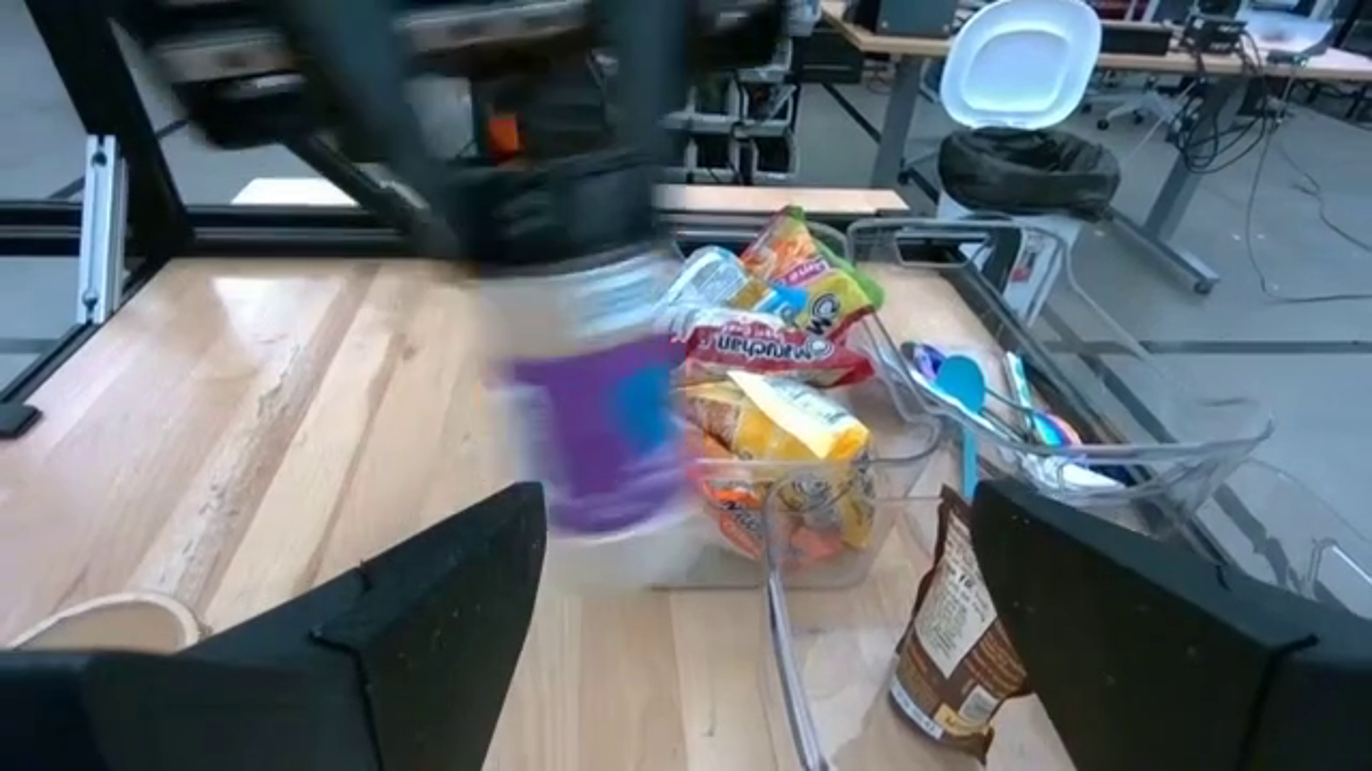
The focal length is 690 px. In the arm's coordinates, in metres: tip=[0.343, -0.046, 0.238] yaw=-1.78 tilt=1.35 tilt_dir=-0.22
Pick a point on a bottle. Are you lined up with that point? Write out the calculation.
Bottle: pixel (612, 437)
Spot straight below the gripper: below the picture
Gap right in the picture ≈ -0.028 m
Gap up in the picture ≈ 0.048 m
Picture right, in the arm's axes = (cos(yaw), sin(yaw)) = (cos(-1.78), sin(-1.78)) = (-0.208, -0.978)
Picture up, in the arm's axes = (-sin(yaw), cos(yaw)) = (0.978, -0.208)
Move = gap right · picture right + gap up · picture up = -0.028 · (-0.208, -0.978) + 0.048 · (0.978, -0.208) = (0.053, 0.017) m
New position = tip + move = (0.343, -0.046) + (0.053, 0.017) = (0.396, -0.029) m
Length of the move = √(0.053² + 0.017²) = 0.056 m
Lined up (within 0.02 m)? 0.056 ≥ 0.02, so no
